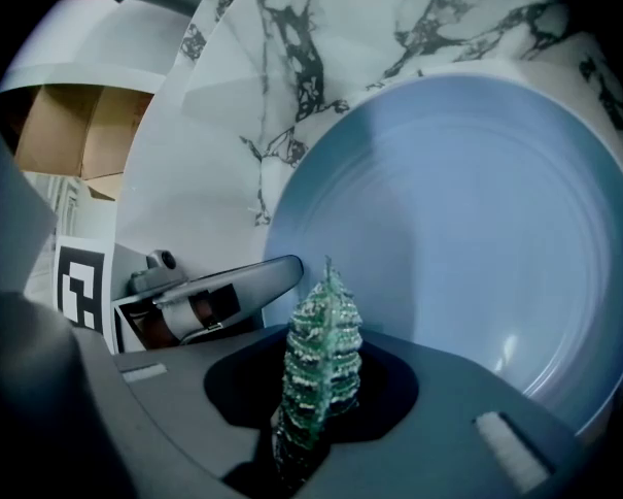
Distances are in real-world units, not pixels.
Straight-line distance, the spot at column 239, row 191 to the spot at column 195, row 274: 0.120 m.
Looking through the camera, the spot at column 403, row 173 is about 0.084 m away.
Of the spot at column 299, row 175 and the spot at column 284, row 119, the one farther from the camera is the spot at column 284, row 119.
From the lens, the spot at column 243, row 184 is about 0.196 m away.
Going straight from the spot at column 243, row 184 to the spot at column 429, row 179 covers 0.211 m.
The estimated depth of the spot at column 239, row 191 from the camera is 0.193 m.
